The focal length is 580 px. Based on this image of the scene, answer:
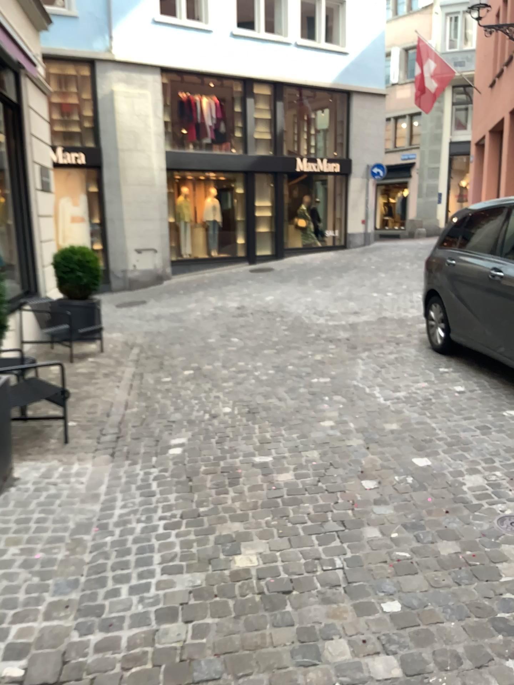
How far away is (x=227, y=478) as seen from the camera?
11.0ft

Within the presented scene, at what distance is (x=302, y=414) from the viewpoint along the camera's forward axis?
436cm

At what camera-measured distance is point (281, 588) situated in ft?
7.52

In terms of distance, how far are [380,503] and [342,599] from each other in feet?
2.61

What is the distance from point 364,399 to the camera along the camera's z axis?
4.61m

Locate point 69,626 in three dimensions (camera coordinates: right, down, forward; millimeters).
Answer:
(-701, 1097, 2180)

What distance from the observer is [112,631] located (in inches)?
84.1

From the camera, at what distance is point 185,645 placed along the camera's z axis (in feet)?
6.68

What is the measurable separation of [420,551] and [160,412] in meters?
2.65

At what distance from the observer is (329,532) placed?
268 centimetres

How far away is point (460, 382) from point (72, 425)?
10.3ft

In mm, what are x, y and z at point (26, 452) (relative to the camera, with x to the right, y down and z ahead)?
(-1560, 799, 3943)

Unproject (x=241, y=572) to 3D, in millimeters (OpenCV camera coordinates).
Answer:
(-62, 994, 2420)

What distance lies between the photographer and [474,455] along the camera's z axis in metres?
3.41

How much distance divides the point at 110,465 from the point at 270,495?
45.5 inches

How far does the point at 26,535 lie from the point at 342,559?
155 cm

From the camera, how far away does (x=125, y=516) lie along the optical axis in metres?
2.98
